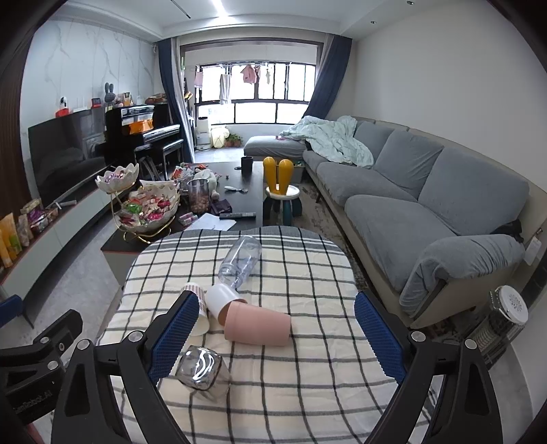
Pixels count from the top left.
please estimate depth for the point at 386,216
37.1 inches.

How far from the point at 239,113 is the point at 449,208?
176.2 inches.

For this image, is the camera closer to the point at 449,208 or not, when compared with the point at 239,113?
Yes.

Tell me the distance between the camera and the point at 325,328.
14.8 inches.

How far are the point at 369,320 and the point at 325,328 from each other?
12.7 inches.

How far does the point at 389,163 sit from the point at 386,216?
36.4 inches.

